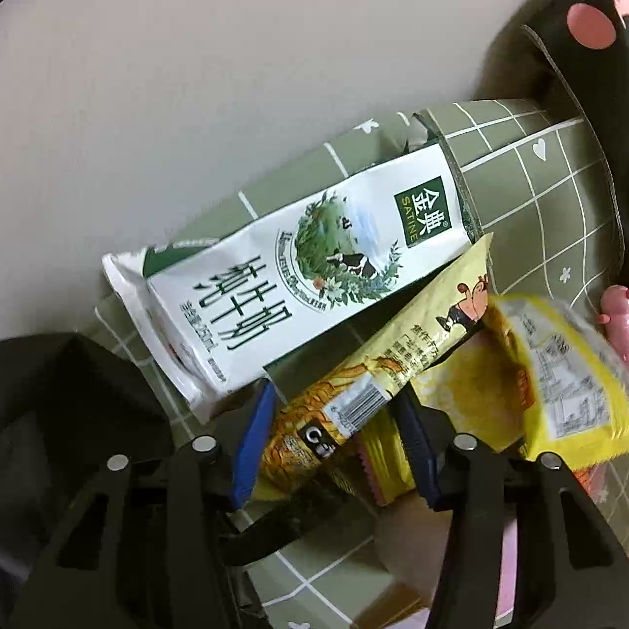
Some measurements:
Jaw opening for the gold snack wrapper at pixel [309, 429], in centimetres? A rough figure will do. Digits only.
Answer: 2
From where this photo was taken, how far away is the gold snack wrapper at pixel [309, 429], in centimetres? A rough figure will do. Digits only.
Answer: 10
